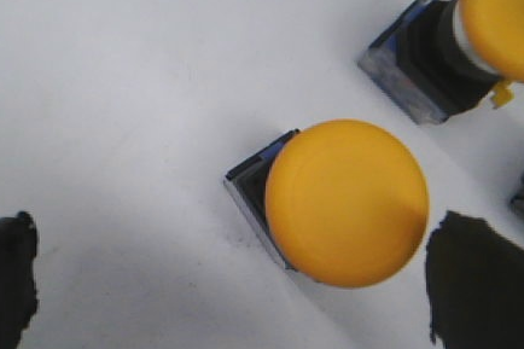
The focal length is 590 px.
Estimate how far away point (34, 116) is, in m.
0.201
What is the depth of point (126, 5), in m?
0.211
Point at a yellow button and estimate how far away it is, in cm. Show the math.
Pixel: (345, 202)
Endpoints: (347, 120), (347, 288)
Size in the image = 288 - 120 = 168 px
True size ≈ 3.8 cm
Distance from the camera = focal length × true size / size in the image = 590 × 3.8 / 168 = 13.3 cm
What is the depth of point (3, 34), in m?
0.203
